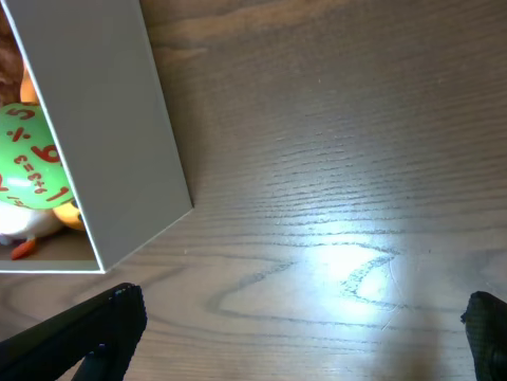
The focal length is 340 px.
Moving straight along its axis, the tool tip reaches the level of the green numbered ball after 10.5 centimetres.
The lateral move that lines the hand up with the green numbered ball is 16.0 centimetres left.
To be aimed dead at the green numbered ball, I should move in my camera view up.
